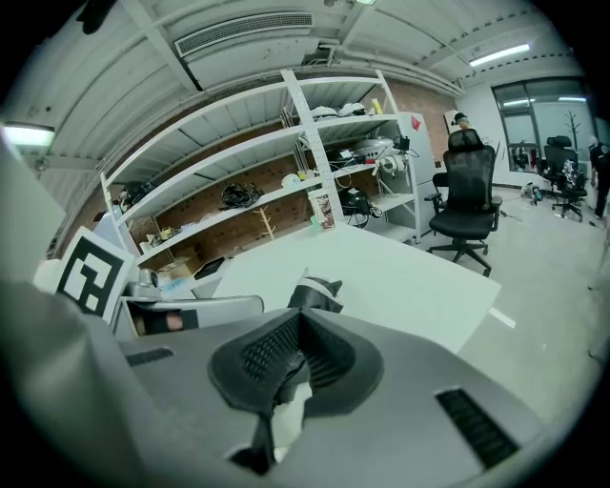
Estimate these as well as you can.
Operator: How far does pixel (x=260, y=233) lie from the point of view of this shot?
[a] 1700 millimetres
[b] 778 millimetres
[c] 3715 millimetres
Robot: a
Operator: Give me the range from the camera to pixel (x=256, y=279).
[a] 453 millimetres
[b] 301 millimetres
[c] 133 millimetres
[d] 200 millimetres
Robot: a
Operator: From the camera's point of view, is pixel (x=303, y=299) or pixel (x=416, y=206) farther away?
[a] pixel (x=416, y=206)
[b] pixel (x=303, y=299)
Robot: a
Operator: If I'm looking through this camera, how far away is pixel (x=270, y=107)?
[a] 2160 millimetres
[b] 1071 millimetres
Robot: b
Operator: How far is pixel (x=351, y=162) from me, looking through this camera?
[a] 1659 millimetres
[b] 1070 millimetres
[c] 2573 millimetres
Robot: b
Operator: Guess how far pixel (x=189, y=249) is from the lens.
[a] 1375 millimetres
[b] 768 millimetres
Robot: a
